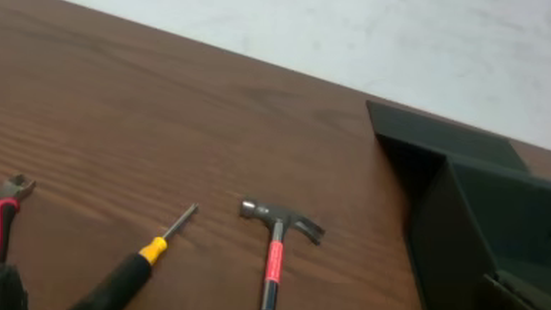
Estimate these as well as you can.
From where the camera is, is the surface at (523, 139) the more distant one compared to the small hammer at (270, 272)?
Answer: Yep
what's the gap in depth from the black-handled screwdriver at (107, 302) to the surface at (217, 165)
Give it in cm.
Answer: My estimate is 14.9 cm.
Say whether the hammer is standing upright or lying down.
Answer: Lying down
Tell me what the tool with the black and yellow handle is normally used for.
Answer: It is used for turning screws to tighten or loosen them.
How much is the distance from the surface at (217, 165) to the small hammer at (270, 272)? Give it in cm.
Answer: Somewhere around 12.6 cm.
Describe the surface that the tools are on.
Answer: A brown wood-grain tabletop
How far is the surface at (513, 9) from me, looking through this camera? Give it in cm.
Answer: Roughly 55.3 cm.
